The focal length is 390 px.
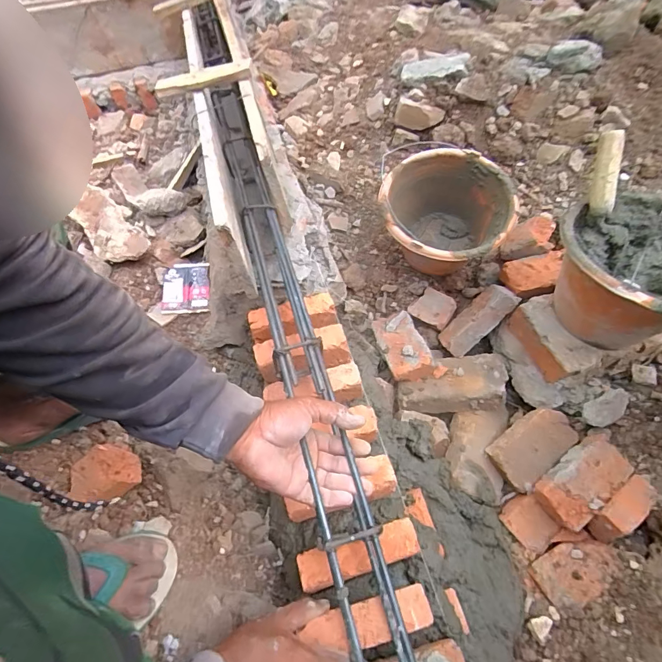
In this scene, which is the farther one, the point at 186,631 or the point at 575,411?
the point at 575,411

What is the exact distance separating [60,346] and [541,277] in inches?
31.93

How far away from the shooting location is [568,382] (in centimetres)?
69.9

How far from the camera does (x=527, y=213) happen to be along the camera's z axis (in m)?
0.920

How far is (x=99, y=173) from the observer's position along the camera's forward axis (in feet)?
3.203

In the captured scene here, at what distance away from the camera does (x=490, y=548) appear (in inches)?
26.73

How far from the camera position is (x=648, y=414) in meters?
0.685

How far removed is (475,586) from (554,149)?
2.999 ft

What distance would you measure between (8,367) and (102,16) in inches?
50.42

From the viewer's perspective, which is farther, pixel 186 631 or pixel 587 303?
pixel 587 303

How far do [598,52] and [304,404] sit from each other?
3.553 feet

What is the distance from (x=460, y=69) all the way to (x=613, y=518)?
961 millimetres

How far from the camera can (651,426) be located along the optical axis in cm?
67.0

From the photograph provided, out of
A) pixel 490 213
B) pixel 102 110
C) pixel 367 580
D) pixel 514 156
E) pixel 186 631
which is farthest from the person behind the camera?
pixel 102 110

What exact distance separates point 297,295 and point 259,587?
1.378ft

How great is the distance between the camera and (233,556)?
1.847 ft

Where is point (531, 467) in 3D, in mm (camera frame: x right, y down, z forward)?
(355, 241, 697)

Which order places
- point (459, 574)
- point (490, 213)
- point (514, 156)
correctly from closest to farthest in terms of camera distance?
1. point (459, 574)
2. point (490, 213)
3. point (514, 156)

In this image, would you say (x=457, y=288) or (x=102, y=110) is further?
(x=102, y=110)

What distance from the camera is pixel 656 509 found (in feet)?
2.052

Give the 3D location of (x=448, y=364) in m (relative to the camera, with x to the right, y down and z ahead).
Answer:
(0.245, 0.070, 0.819)

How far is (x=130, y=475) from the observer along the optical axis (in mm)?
549

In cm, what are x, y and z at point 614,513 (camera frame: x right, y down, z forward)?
(45.0, 28.9, 62.4)
